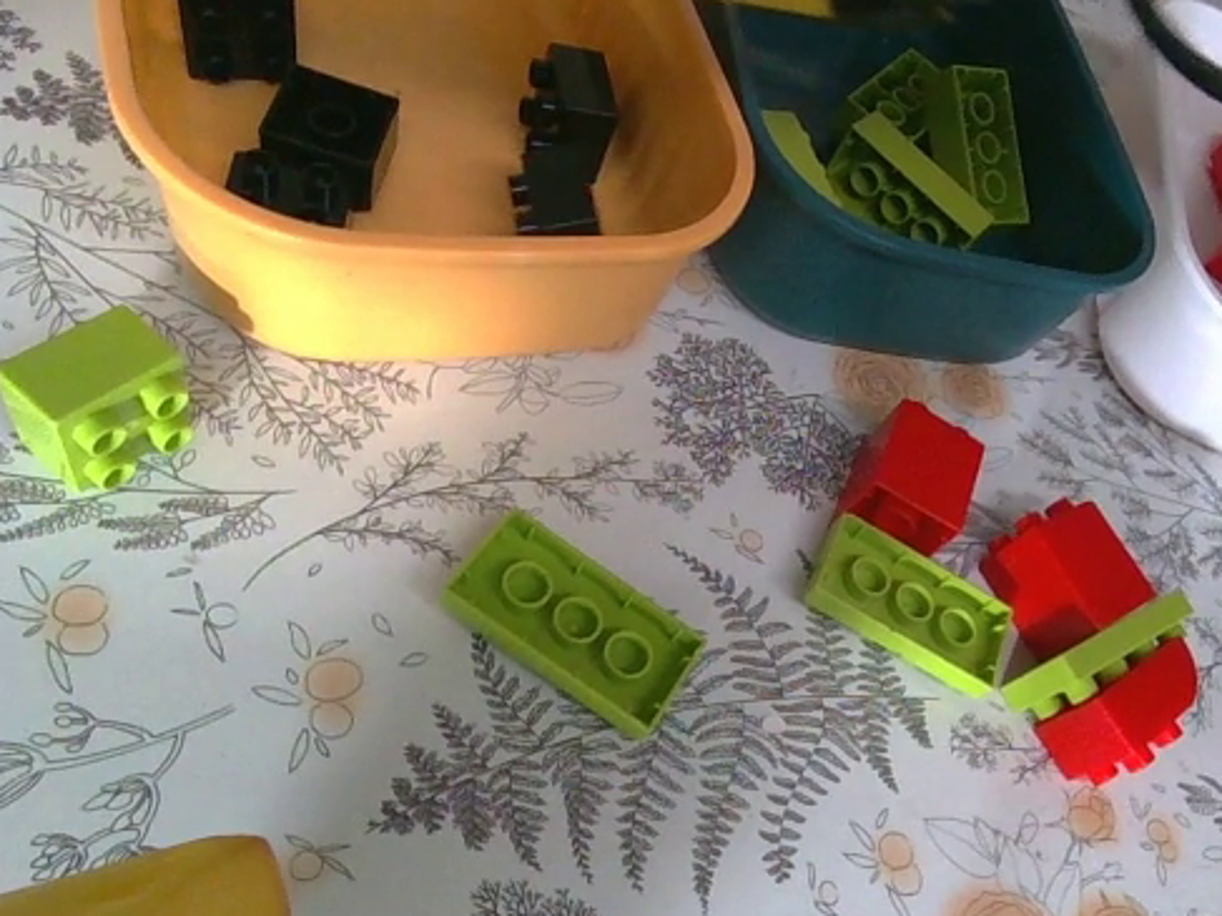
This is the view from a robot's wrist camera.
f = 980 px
Using the green brick seen at [874, 585] as the origin, is the white tub seen at [1190, 355] up or down along the image's vertical axis? Answer in JSON. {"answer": "up"}
left or right: which way does the green brick seen at [874, 585] go to reach the white tub seen at [1190, 355]? Answer in JSON. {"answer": "right"}
To head to the green brick seen at [874, 585], should the orange tub seen at [432, 8] move down or up in the image? Answer in JSON. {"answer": "down"}
To place the white tub seen at [1190, 355] at the orange tub seen at [432, 8], which direction across the image would it travel, left or right? Answer in JSON. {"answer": "left"}
